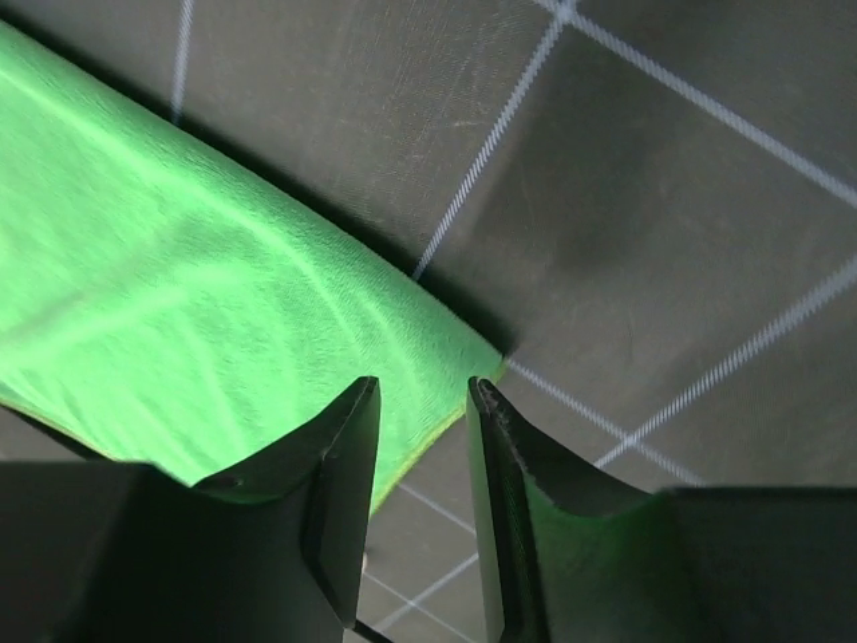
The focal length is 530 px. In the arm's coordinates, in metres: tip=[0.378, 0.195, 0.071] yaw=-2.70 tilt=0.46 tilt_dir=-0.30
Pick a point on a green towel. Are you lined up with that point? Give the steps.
Green towel: at (189, 314)
Where the gripper would land: (474, 293)
Offset right in the picture ≈ -0.140 m
Offset up in the picture ≈ -0.038 m
Picture right, in the arm's axes = (cos(yaw), sin(yaw)) = (cos(-2.70), sin(-2.70)) = (-0.904, -0.427)
Picture up, in the arm's axes = (-sin(yaw), cos(yaw)) = (0.427, -0.904)
Move = offset right · picture right + offset up · picture up = -0.140 · (-0.904, -0.427) + (-0.038) · (0.427, -0.904) = (0.110, 0.094) m
Goal = tip + move = (0.378, 0.195) + (0.110, 0.094) = (0.488, 0.289) m
Length of the move = √(0.110² + 0.094²) = 0.145 m
Lined up (within 0.02 m)? 0.145 ≥ 0.02, so no
